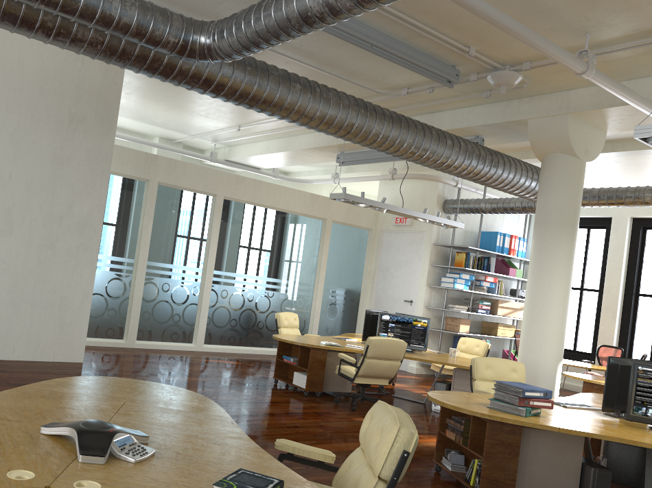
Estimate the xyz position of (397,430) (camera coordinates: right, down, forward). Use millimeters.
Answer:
(313, 837, 2842)

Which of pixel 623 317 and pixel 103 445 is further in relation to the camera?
pixel 623 317

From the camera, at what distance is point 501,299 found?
15.5 m

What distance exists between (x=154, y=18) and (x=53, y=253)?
14.3ft

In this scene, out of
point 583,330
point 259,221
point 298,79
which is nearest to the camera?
point 298,79

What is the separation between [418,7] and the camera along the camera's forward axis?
20.9 feet

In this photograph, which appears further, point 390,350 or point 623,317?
point 623,317

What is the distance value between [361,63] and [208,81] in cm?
274

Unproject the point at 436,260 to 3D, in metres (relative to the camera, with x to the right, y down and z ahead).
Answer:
(2.30, 0.36, 13.72)

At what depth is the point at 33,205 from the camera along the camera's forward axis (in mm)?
7663

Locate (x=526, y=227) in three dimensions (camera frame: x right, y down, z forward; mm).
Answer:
(4488, -381, 15174)

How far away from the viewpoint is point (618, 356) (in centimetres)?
1366

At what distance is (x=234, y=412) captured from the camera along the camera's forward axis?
22.5 ft

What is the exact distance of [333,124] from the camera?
702 cm

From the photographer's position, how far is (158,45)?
4965 millimetres

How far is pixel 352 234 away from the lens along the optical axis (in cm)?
1425

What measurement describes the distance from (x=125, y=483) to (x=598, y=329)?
14.4 meters

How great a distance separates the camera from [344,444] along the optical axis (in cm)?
633

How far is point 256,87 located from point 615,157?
7787 millimetres

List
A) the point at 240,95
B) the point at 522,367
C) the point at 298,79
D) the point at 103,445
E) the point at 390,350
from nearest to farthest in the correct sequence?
the point at 103,445
the point at 240,95
the point at 298,79
the point at 522,367
the point at 390,350

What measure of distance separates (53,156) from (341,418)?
5115 mm

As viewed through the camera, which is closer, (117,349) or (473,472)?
(473,472)

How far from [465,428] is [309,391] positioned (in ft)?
12.4
